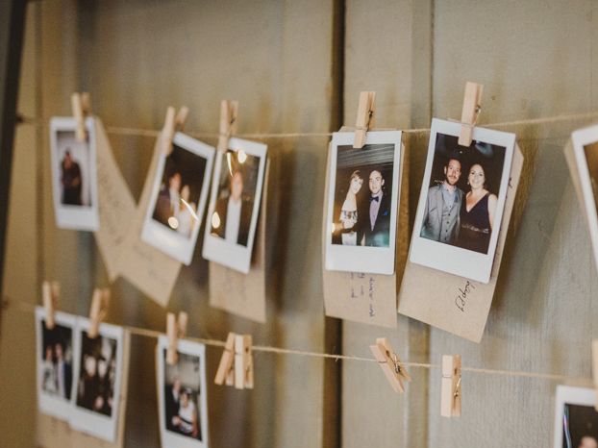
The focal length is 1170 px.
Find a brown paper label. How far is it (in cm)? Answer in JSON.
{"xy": [453, 289], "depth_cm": 67.1}
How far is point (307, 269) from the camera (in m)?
0.774
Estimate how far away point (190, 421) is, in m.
0.788
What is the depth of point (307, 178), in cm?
76.9
